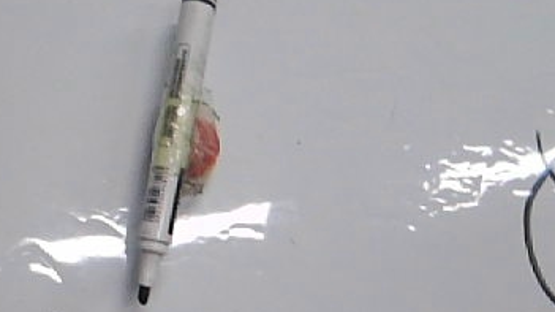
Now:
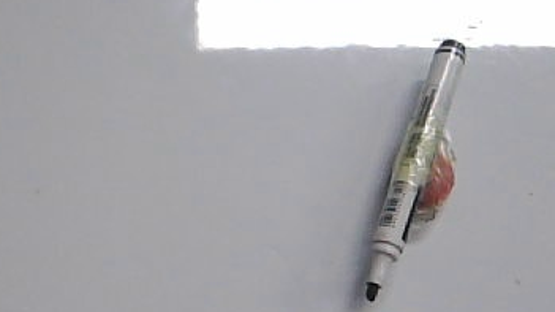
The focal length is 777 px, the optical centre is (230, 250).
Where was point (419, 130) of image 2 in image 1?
[174, 103]
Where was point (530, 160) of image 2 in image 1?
[297, 106]
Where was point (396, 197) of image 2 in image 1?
[157, 185]
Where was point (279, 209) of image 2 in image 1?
[31, 207]
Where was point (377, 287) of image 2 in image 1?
[148, 289]
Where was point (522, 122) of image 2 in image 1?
[286, 63]
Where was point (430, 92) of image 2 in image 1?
[182, 53]
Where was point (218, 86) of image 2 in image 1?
out of view
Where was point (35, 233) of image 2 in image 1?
out of view
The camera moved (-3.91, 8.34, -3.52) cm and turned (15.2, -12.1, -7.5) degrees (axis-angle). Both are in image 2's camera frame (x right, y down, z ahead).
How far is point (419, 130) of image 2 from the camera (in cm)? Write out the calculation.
Same point in image 1: (174, 103)
Lens distortion: small
With the camera's turn undone = (174, 103) rotated by (-15.2, 12.1, 7.5) degrees = (345, 316)
Disparity in y = 316 − 130 = 186 px
Pixels from centre = 316 − 250 = 66 px
Depth = (focal length × move down − pixels from centre × move ahead) / disparity = (777 × 8.34 − 66 × (-3.52)) / 186 = (6480.18 − (-232.32)) / 186 = 6712.5 / 186 = 36.1 cm
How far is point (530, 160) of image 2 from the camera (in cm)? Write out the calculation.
Same point in image 1: (297, 106)
Lens distortion: small
With the camera's turn undone = (297, 106) rotated by (-15.2, 12.1, 7.5) degrees = (472, 334)
Disparity in y = 334 − 160 = 174 px
Pixels from centre = 334 − 250 = 84 px
Depth = (focal length × move down − pixels from centre × move ahead) / disparity = (777 × 8.34 − 84 × (-3.52)) / 174 = (6480.18 − (-295.68)) / 174 = 6775.86 / 174 = 38.9 cm
